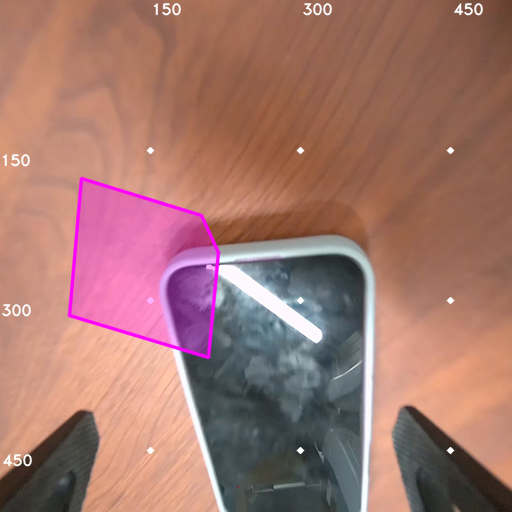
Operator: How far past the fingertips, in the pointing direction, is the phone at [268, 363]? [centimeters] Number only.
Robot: 2.8
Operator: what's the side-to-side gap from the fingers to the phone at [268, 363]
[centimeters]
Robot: 0.8 right
